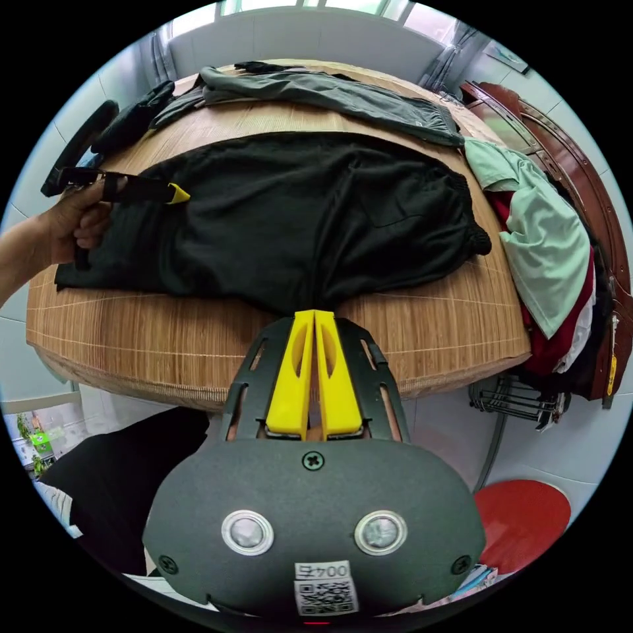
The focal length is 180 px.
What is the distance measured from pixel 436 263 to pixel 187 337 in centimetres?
31.1

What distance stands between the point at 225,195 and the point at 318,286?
0.166 metres

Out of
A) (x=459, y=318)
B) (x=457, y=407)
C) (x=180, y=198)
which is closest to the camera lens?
(x=180, y=198)

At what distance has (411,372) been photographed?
7.59 inches

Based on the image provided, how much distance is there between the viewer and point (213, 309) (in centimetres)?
17.9

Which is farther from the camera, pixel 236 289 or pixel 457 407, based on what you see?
pixel 457 407

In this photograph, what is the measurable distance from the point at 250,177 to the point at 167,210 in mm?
119

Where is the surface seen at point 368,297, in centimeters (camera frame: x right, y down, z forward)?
(5.7, -2.6, 19.8)

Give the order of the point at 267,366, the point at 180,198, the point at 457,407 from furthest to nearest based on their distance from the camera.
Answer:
the point at 457,407 → the point at 180,198 → the point at 267,366

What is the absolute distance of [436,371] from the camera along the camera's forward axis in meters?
0.197

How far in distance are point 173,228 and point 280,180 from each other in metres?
0.146

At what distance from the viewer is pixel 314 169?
19.1 cm

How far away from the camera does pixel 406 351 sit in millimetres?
195

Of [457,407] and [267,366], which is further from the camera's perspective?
[457,407]

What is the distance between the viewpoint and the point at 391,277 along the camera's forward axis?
0.634 ft

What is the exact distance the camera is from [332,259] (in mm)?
183

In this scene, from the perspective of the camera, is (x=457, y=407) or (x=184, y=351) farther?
(x=457, y=407)

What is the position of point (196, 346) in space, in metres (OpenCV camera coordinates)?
(-0.130, 0.028, 0.173)

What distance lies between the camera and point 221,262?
0.168m

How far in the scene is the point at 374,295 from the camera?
0.200 m

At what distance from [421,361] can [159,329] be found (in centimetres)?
31.3

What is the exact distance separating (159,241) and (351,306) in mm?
248

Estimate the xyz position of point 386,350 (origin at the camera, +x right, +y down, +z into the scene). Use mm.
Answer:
(76, 33, 192)
